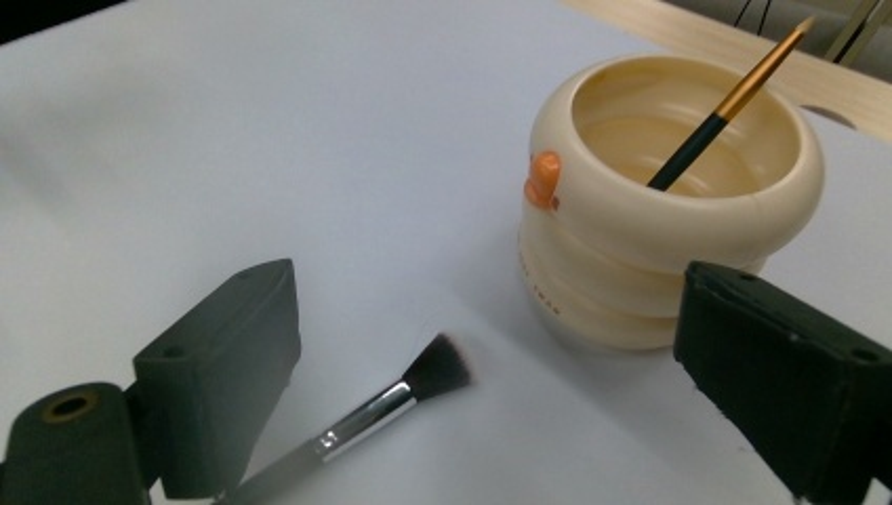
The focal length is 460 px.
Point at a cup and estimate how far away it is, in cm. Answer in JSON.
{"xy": [615, 234], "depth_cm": 15.4}
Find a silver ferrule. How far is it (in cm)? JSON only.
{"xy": [394, 400], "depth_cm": 19.9}
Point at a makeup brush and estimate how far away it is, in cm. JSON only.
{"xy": [747, 87], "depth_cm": 16.7}
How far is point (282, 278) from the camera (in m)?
0.09
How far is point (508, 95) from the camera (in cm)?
33.1
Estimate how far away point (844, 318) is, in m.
0.22
